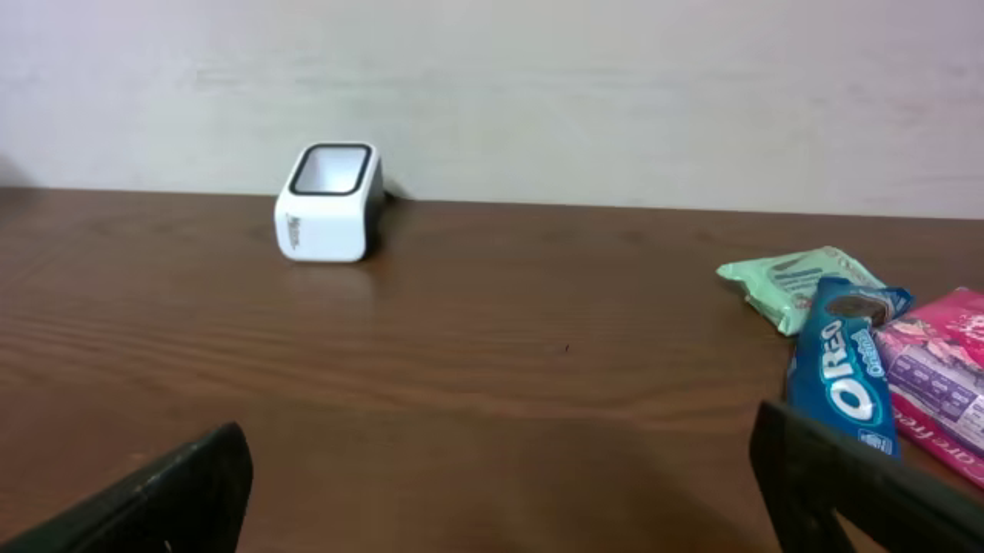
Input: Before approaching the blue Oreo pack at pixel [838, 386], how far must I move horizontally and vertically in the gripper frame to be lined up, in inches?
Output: Right: 8.3 inches, down: 4.5 inches
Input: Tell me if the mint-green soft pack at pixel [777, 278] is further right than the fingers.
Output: Yes
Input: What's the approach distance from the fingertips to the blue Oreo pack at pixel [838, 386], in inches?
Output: 6.9 inches
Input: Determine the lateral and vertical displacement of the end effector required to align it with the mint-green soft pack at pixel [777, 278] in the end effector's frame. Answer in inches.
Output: Right: 9.3 inches, down: 4.0 inches
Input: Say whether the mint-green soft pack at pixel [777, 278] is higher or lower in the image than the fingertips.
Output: Higher
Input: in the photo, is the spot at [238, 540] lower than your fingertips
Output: Yes
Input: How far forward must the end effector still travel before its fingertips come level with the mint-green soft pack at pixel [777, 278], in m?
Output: 0.300 meters
